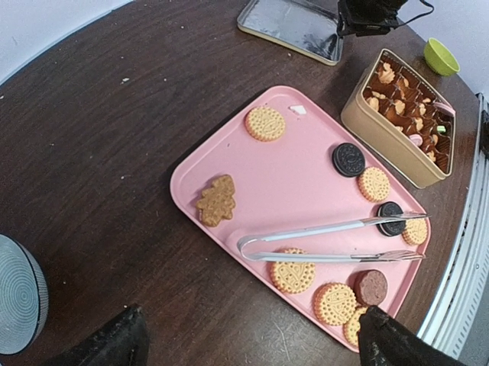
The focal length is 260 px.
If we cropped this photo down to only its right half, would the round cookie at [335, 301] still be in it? Yes.
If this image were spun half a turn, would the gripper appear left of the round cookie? No.
